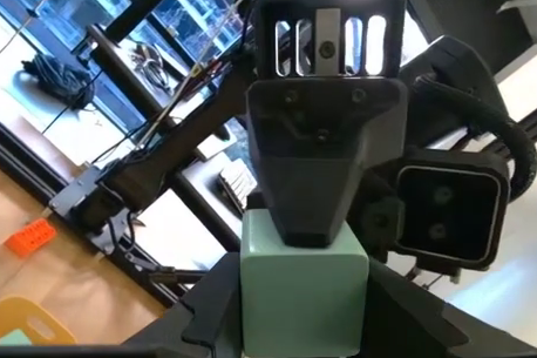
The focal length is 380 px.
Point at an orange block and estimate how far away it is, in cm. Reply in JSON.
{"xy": [36, 235], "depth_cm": 54.1}
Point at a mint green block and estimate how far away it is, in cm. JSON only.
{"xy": [301, 283], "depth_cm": 9.0}
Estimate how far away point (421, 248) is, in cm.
21.2
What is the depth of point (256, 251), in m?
0.089
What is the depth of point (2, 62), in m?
2.464
